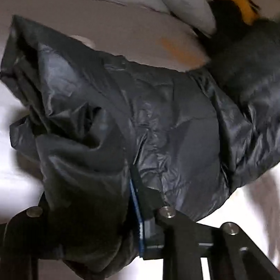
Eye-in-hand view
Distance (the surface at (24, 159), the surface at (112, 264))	12.2 cm.
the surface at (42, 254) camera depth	6.7 cm.
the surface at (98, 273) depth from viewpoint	9.0 cm.
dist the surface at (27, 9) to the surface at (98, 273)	43.6 cm.
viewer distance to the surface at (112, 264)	9.1 cm.
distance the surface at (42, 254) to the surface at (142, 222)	4.0 cm.
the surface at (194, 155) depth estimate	15.8 cm.
